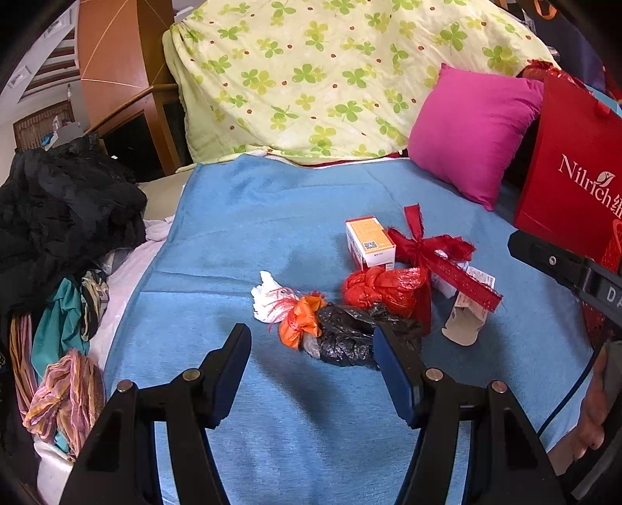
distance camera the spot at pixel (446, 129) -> The spot at pixel (446, 129) sits about 0.442 m away.
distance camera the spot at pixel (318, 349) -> The spot at pixel (318, 349) sits about 0.235 m away.
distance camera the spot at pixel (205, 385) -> The spot at pixel (205, 385) sits about 0.069 m away.
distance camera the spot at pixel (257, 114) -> The spot at pixel (257, 114) sits about 0.742 m away.
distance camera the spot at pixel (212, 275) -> The spot at pixel (212, 275) sits about 0.385 m away.
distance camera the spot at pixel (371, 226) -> The spot at pixel (371, 226) sits about 0.330 m away.
